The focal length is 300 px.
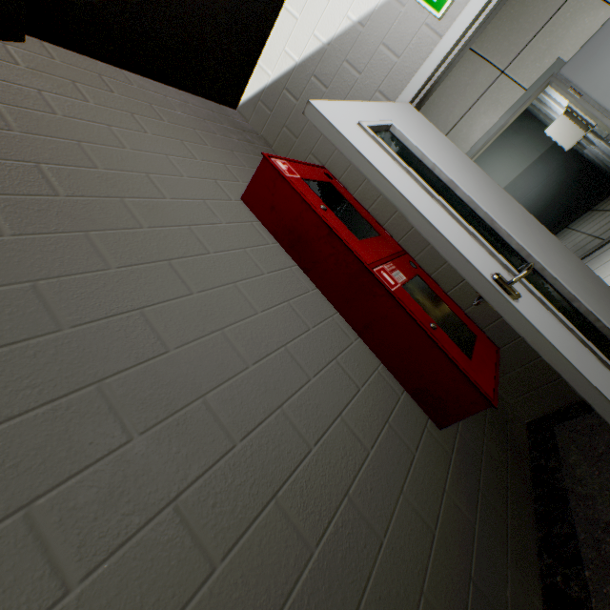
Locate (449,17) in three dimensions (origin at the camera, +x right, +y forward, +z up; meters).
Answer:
(0.83, 1.76, 1.66)

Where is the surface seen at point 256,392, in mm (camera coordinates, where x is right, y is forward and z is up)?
(-157, 993, -284)

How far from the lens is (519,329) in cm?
112

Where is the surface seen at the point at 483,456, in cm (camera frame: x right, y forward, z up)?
(90, 153, -76)

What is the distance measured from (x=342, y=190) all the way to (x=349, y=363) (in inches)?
47.0

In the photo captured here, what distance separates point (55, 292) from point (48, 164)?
1.91 ft

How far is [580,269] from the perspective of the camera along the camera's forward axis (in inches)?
63.2

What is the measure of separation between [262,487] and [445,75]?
252 cm

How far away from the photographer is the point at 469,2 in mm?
1673

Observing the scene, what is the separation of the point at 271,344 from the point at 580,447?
1742mm

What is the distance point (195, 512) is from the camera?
0.70 meters

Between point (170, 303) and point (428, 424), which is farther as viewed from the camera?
point (428, 424)

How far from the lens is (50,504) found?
57cm

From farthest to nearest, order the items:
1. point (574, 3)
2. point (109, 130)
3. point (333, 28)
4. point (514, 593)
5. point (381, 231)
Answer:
1. point (574, 3)
2. point (333, 28)
3. point (381, 231)
4. point (109, 130)
5. point (514, 593)

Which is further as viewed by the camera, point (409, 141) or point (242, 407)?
point (409, 141)

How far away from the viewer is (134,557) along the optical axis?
60 centimetres

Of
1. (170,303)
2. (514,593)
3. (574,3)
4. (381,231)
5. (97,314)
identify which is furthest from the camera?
(574,3)

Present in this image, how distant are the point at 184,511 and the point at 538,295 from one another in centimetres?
138

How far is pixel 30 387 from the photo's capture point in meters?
0.67

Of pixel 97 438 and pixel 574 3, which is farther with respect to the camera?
pixel 574 3

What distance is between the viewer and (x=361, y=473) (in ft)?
3.39

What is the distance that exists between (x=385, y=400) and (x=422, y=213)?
0.81 m

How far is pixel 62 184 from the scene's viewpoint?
41.9 inches
